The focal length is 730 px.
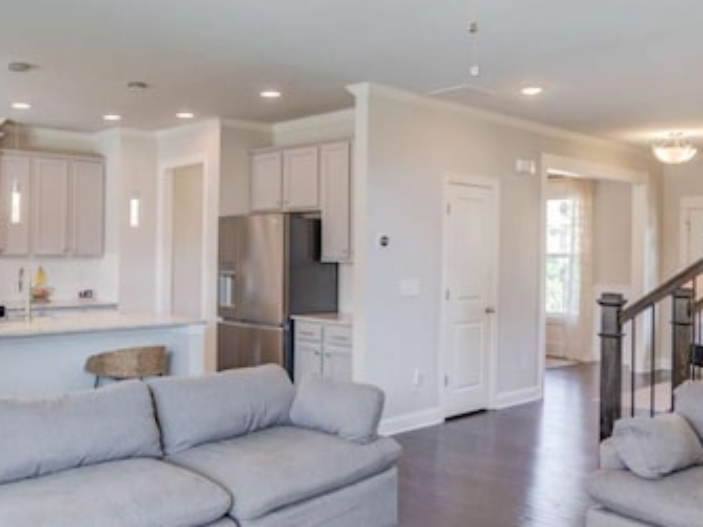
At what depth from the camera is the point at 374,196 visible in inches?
222

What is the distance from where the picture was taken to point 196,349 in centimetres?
536

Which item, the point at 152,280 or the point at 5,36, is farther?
the point at 152,280

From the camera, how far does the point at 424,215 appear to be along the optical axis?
6.10 m

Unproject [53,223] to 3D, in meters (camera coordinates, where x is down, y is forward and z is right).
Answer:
(-0.40, 7.10, -3.02)

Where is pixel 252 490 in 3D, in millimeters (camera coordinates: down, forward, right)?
(940, 3005, -413)

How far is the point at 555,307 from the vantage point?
10.4 metres

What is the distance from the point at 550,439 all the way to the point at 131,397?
365cm

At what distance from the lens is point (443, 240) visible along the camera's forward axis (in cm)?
629

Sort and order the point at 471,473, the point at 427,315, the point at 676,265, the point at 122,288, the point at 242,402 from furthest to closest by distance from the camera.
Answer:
the point at 676,265 → the point at 122,288 → the point at 427,315 → the point at 471,473 → the point at 242,402

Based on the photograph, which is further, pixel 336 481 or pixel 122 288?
pixel 122 288

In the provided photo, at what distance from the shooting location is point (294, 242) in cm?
611

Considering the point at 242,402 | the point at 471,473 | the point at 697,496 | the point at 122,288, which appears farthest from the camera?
the point at 122,288

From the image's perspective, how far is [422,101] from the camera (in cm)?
600

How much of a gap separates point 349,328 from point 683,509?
3.04 metres

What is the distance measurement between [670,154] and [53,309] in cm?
630

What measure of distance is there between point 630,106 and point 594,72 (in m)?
1.36

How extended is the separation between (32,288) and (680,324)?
5768mm

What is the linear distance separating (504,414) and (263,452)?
3760 millimetres

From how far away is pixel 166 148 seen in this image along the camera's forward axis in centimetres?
745

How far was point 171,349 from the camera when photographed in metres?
5.33

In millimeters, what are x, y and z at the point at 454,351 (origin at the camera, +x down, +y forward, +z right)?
(756, 6429, 860)

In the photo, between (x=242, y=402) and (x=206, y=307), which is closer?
(x=242, y=402)
